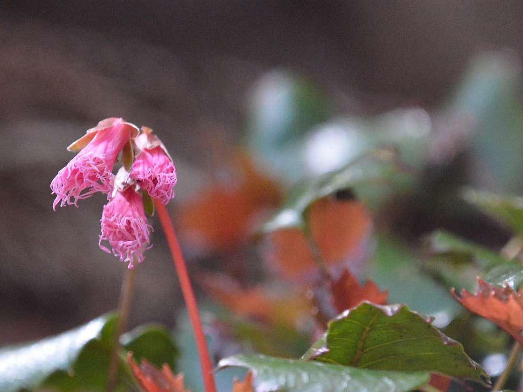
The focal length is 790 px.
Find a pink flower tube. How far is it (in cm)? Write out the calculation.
Location: (92, 162)
Endpoints: (54, 208), (124, 121)
Span in pixels = √((124 - 54)² + (208 - 121)²) = 112 px
Actual span ≈ 1.8 cm
Distance = focal length · actual span / span in pixels = 790 · 1.8 / 112 = 12.7 cm
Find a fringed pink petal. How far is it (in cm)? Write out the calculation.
Location: (125, 227)
Endpoints: (122, 191), (129, 269)
Span in pixels = √((129 - 122)² + (269 - 191)²) = 78 px
Actual span ≈ 1.2 cm
Distance = focal length · actual span / span in pixels = 790 · 1.2 / 78 = 12.2 cm
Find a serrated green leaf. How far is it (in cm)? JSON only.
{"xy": [47, 364], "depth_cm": 14.4}
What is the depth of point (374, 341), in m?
0.121
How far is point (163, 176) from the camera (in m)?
0.123
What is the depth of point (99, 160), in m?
0.126
